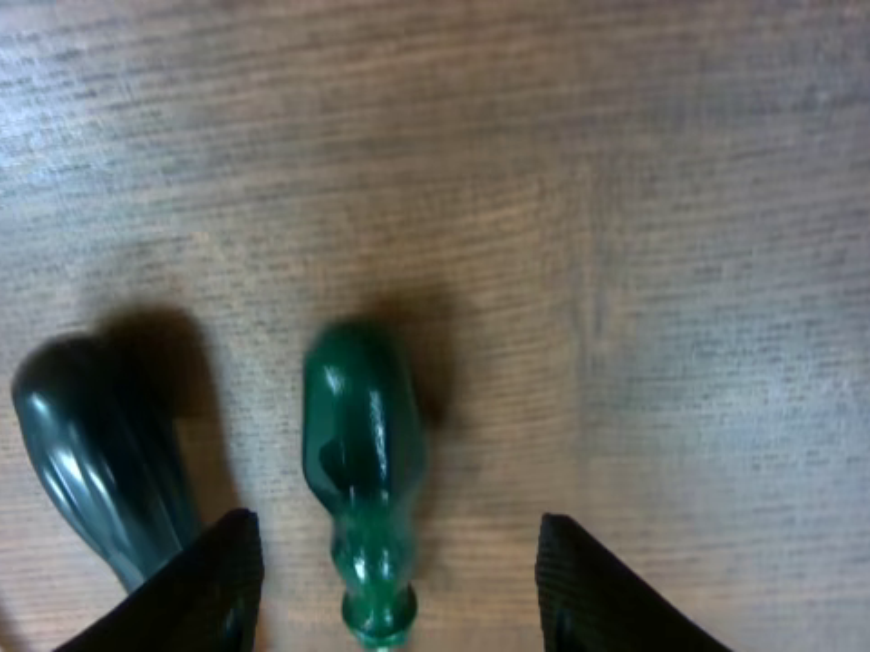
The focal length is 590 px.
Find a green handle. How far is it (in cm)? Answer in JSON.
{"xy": [361, 417], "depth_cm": 9.0}
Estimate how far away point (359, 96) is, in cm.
8.7
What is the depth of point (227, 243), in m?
0.10
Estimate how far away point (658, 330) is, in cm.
10.1
